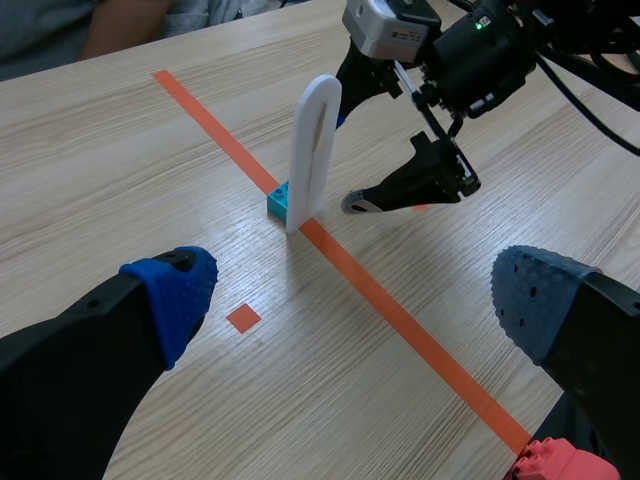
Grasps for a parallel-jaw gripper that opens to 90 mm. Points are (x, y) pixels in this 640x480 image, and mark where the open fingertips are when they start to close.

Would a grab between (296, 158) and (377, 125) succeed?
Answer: No

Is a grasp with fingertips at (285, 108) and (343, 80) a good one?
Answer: No

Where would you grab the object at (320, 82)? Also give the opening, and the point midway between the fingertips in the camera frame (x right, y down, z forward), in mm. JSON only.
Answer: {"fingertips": [[281, 134], [347, 105]], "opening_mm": 60, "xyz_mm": [-5, -90, 273]}

